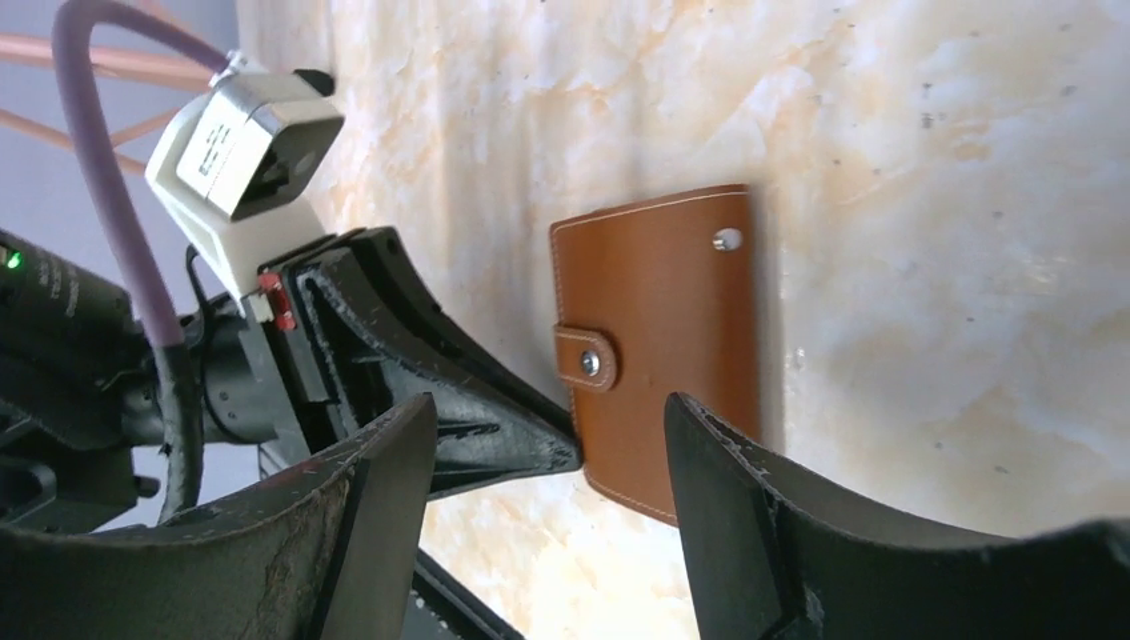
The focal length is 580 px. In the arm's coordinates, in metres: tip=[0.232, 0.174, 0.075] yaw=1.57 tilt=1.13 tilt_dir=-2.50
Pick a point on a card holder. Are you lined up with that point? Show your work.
Card holder: at (668, 335)
Spot straight below the gripper: (677, 384)
Offset right in the image: about -0.003 m
Offset up in the image: about 0.015 m
Image right, in the arm's axes = (cos(yaw), sin(yaw)) = (cos(1.57), sin(1.57)) = (0.001, 1.000)
Image up, in the arm's axes = (-sin(yaw), cos(yaw)) = (-1.000, 0.001)
Move = offset right * image right + offset up * image up = -0.003 * (0.001, 1.000) + 0.015 * (-1.000, 0.001) = (-0.015, -0.003) m
New position = tip + move = (0.232, 0.174) + (-0.015, -0.003) = (0.217, 0.171) m
Distance to move = sqrt((-0.015)^2 + (-0.003)^2) = 0.015 m
Lined up (within 0.02 m)? 0.015 < 0.02, so yes
